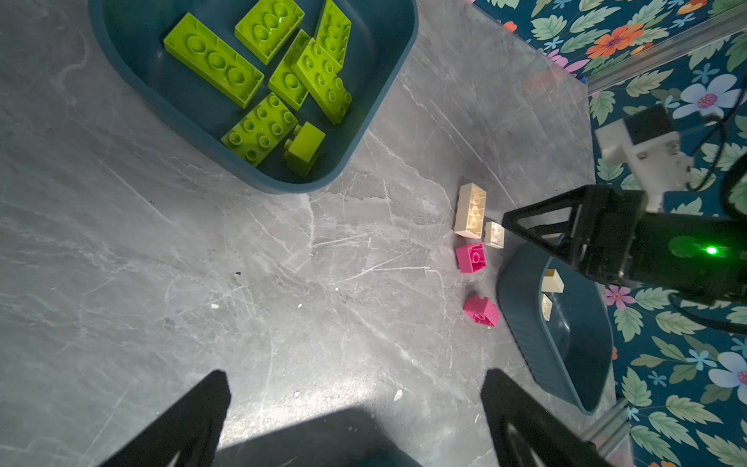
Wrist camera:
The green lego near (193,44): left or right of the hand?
left
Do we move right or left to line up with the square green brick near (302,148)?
left
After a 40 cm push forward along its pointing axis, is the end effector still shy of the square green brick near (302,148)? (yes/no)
no
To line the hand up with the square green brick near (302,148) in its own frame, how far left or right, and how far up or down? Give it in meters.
left: 0.046 m; up: 0.051 m
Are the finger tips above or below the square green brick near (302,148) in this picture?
below
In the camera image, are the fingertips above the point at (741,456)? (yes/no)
yes
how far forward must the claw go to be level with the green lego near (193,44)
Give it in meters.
0.183 m
